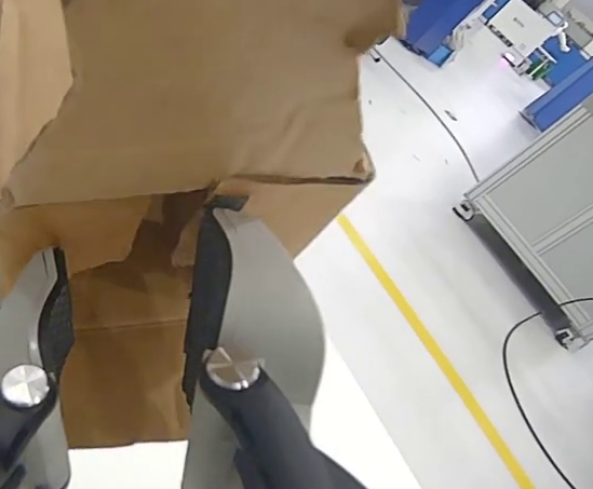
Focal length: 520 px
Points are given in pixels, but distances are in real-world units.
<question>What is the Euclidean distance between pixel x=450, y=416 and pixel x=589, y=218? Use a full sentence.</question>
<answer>The direct distance between pixel x=450, y=416 and pixel x=589, y=218 works out to 169.2 centimetres.</answer>
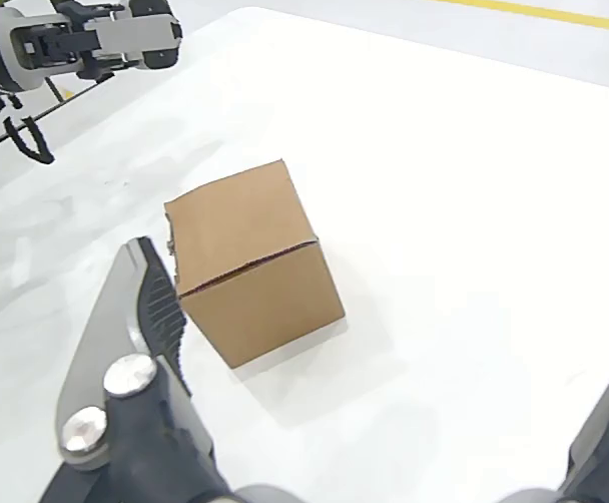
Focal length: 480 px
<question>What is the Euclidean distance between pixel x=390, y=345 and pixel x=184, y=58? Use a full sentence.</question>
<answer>The direct distance between pixel x=390, y=345 and pixel x=184, y=58 works out to 51.2 centimetres.</answer>
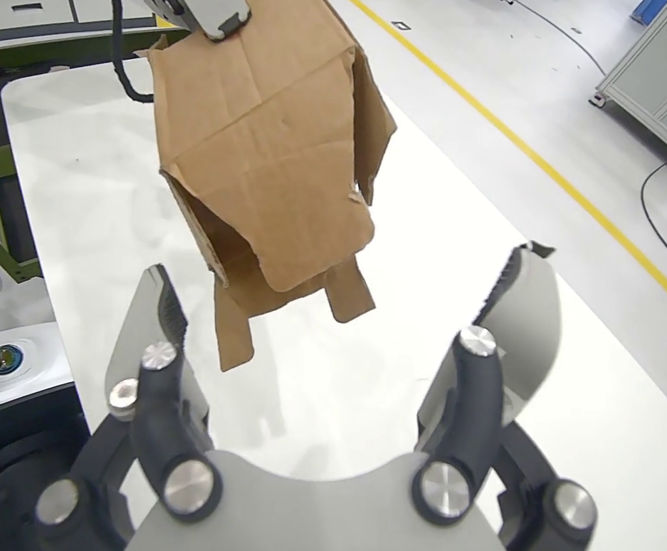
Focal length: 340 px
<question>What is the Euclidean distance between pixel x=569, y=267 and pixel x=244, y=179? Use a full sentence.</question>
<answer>The direct distance between pixel x=569, y=267 and pixel x=244, y=179 works out to 177.8 centimetres.</answer>
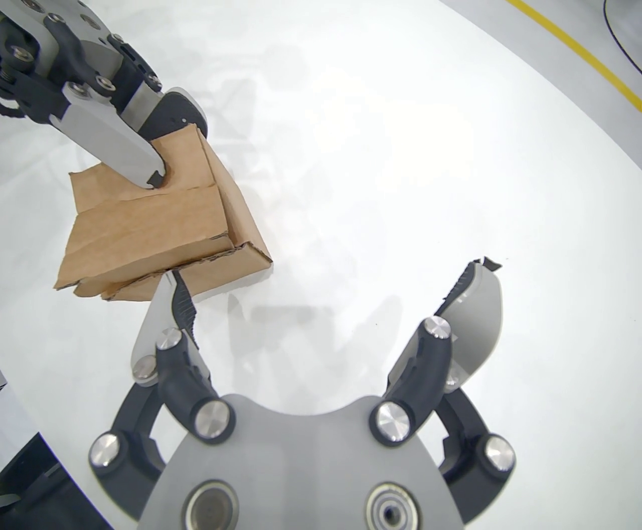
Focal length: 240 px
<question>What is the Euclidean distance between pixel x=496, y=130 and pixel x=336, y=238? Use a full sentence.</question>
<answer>The direct distance between pixel x=496, y=130 and pixel x=336, y=238 works out to 19.8 centimetres.</answer>
